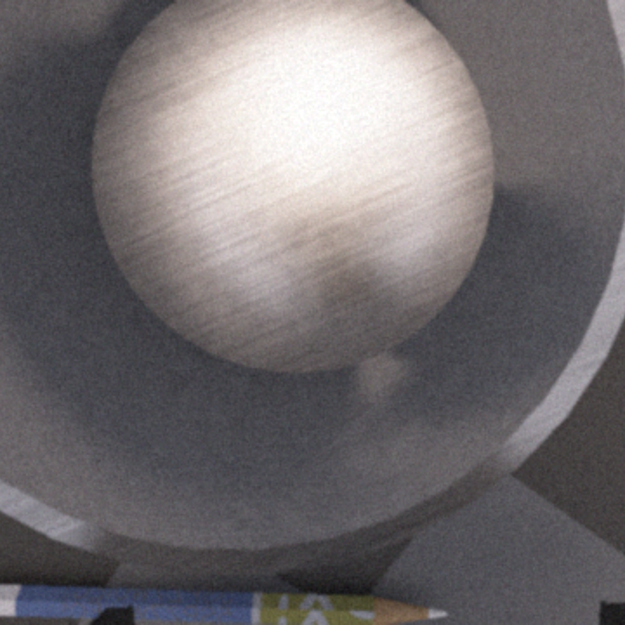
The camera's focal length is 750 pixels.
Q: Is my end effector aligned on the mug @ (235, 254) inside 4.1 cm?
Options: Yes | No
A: No
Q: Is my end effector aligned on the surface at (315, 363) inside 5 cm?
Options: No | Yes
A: Yes
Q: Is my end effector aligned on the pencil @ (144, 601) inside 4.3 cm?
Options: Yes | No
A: No
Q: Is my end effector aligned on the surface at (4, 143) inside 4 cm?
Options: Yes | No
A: No
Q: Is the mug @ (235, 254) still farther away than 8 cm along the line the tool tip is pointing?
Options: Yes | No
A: No
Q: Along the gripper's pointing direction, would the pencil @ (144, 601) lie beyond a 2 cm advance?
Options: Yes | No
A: Yes
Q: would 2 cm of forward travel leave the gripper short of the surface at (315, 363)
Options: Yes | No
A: Yes
